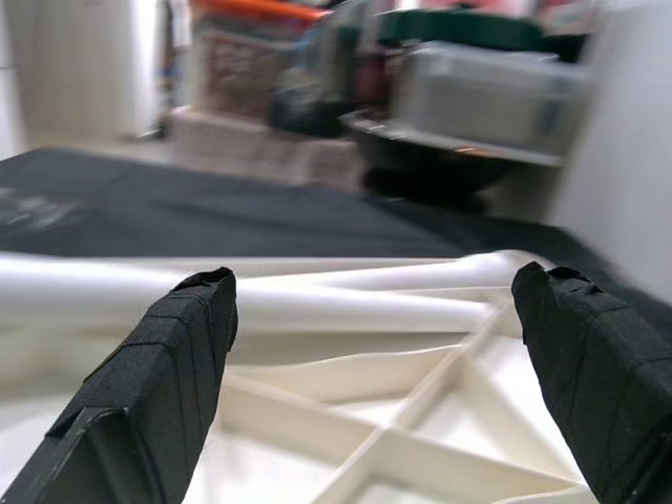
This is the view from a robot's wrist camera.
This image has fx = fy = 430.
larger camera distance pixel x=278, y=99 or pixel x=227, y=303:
pixel x=278, y=99
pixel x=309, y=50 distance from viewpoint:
92.7 centimeters
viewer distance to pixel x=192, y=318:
7.7 centimeters
